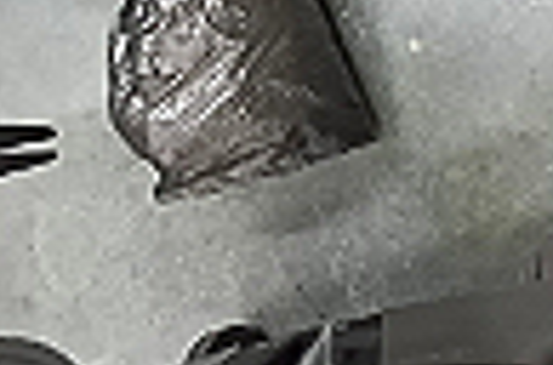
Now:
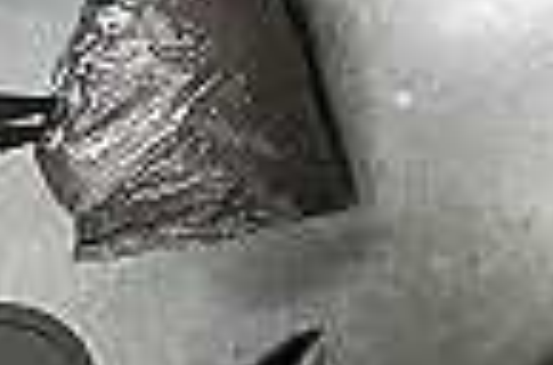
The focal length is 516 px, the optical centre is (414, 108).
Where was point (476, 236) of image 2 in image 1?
[485, 150]
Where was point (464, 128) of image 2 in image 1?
[470, 65]
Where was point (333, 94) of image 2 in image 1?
[351, 46]
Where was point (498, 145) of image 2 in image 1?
[499, 77]
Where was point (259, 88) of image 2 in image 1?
[300, 48]
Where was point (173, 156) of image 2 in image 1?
[240, 111]
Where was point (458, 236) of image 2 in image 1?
[471, 152]
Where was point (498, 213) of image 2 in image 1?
[502, 131]
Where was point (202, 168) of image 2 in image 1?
[263, 118]
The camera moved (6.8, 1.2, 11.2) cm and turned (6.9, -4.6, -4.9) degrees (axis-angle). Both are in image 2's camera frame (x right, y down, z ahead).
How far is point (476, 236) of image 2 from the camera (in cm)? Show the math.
Match in image 1: (485, 150)
Lens distortion: small
Without the rotation = (485, 150) rotated by (-6.9, 4.6, 4.9) degrees = (523, 222)
Disparity in x = 523 − 476 = 47 px
Pixels from centre = 523 − 414 = 109 px
Depth = (focal length × move right − pixels from centre × move ahead) ÷ disparity = (516 × 6.8 − 109 × 11.2) ÷ 47 = (3508.8 − 1220.8) ÷ 47 = 2288 ÷ 47 = 48.7 cm
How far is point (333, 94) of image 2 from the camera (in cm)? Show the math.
Match in image 1: (351, 46)
Lens distortion: small
Without the rotation = (351, 46) rotated by (-6.9, 4.6, 4.9) degrees = (396, 105)
Disparity in x = 396 − 333 = 63 px
Pixels from centre = 396 − 414 = -18 px
Depth = (focal length × move right − pixels from centre × move ahead) ÷ disparity = (516 × 6.8 − (-18) × 11.2) ÷ 63 = (3508.8 − (-201.6)) ÷ 63 = 3710.4 ÷ 63 = 58.9 cm
